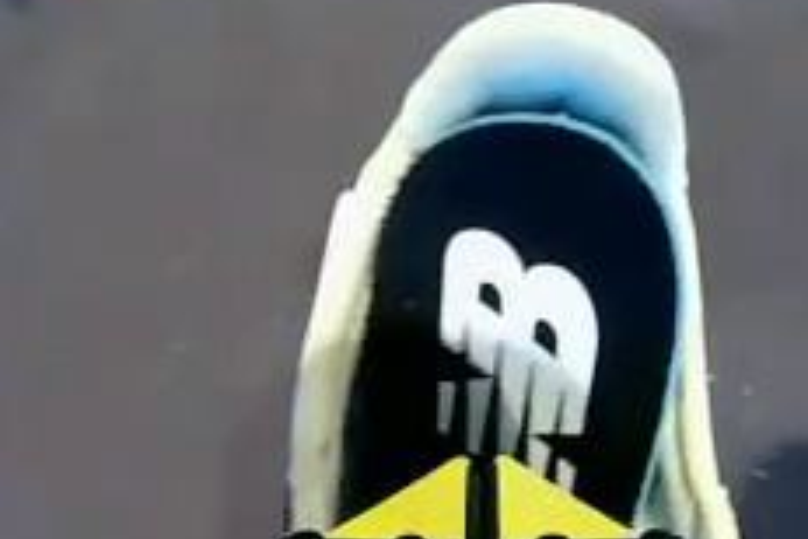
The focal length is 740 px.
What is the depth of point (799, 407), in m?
0.221
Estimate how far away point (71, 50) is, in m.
0.225
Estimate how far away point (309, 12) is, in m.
0.244
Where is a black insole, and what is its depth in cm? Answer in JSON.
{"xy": [526, 260], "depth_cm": 12.6}
